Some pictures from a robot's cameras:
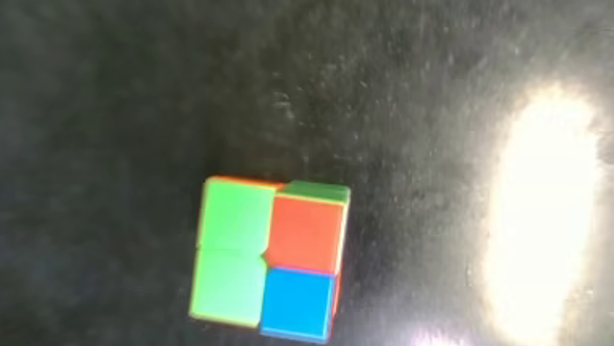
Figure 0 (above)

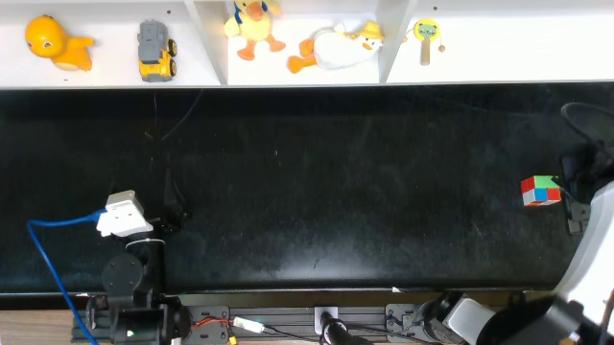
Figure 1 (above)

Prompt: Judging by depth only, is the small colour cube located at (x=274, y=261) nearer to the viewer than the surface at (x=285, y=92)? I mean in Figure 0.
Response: yes

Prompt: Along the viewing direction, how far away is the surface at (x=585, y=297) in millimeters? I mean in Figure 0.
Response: 227

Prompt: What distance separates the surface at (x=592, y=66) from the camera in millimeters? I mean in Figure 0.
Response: 227

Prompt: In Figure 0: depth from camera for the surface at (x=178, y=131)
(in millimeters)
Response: 247

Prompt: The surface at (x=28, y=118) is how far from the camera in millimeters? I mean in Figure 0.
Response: 255

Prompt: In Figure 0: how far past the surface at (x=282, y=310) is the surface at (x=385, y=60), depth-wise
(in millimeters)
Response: 49

